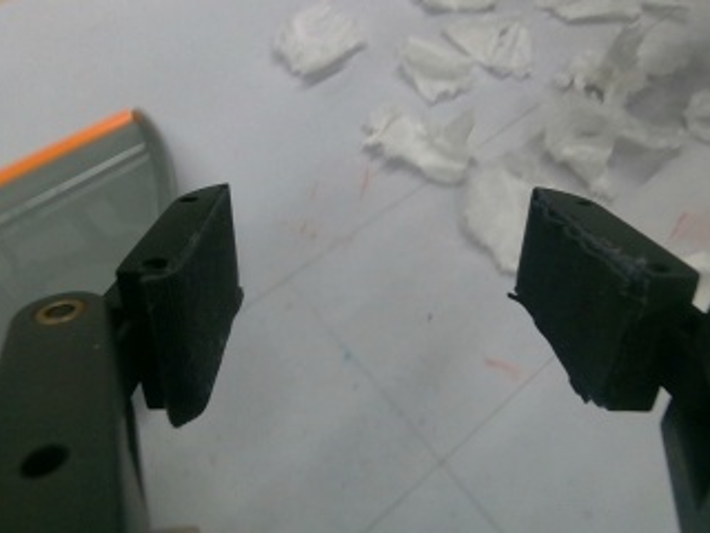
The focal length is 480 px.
Q: Roughly how far is pixel (305, 427) from pixel (5, 141) in the actual scene?
A: about 21.9 centimetres
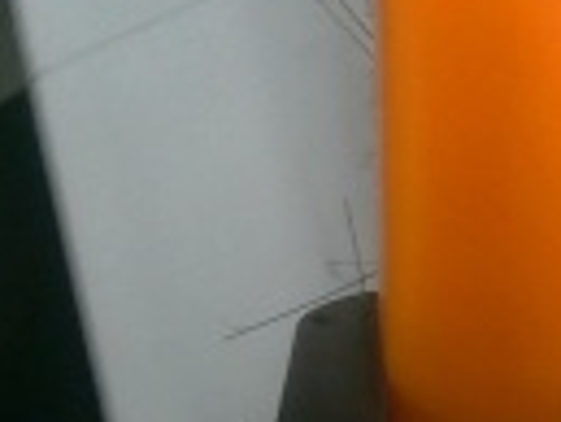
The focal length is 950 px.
Q: Roughly how far is pixel (267, 389) from pixel (10, 311) in the actual scene?
A: about 11.1 centimetres
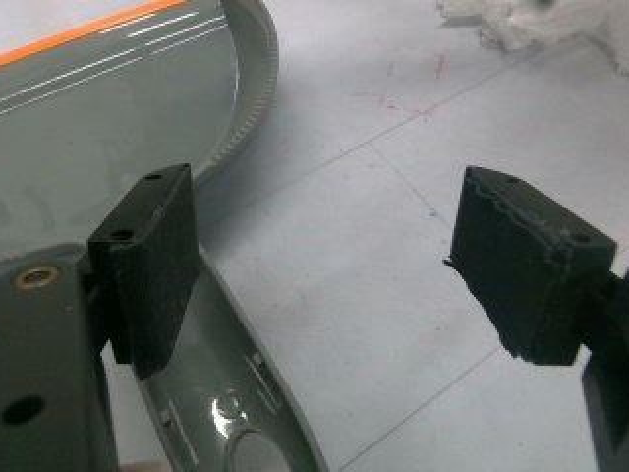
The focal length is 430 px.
Q: Roughly how far is pixel (445, 109) from pixel (584, 276) in the actual scene?
A: about 13.5 centimetres
